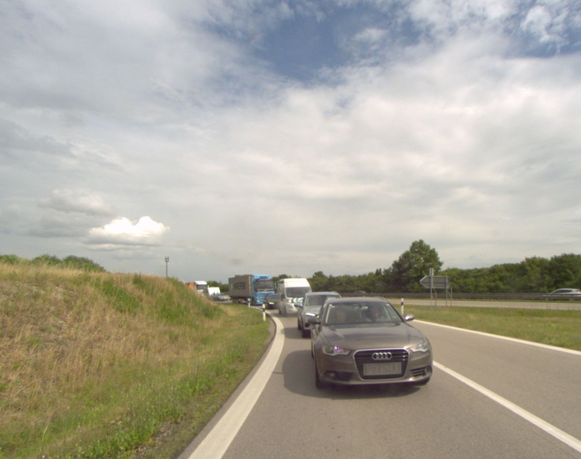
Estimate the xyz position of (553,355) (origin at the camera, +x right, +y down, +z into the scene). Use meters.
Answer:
(6.44, 2.99, 7.88)

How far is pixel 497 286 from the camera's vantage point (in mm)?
56834

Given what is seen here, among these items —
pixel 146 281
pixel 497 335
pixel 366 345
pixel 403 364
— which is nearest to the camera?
pixel 403 364

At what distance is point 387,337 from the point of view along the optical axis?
5.26m

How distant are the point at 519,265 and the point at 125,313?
65246mm

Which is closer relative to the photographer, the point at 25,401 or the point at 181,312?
the point at 25,401

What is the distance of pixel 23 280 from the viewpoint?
12347 millimetres

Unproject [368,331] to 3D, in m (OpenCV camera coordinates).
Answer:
(1.57, 2.02, 6.98)

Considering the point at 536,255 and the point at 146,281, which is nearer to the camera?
the point at 146,281

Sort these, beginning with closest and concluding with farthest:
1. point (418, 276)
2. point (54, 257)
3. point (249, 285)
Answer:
1. point (249, 285)
2. point (54, 257)
3. point (418, 276)

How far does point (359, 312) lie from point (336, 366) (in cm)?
200

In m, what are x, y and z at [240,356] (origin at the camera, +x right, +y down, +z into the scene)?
(-1.30, 3.40, 9.63)

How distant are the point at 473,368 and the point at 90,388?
8.11 metres

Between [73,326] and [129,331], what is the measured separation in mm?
1913

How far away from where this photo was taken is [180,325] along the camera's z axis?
1602 cm

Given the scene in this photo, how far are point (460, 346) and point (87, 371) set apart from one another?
980cm

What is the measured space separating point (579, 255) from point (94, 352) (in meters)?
65.9

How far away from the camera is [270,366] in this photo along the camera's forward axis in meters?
8.20

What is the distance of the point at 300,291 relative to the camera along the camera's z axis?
2682 cm

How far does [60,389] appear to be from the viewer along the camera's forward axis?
7334mm

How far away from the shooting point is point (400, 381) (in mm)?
4644

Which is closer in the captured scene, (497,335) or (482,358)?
(482,358)

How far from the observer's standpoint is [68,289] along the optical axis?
13.3m
